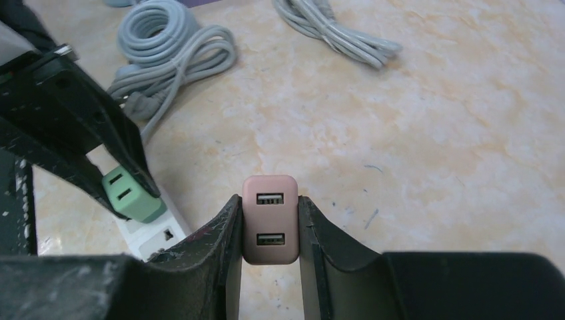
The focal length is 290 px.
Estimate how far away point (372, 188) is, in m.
0.30
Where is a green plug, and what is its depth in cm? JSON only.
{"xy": [142, 207], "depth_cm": 24.6}
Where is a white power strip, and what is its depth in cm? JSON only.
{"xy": [150, 238], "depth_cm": 26.5}
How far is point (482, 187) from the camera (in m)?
0.29
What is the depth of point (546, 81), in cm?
33.0
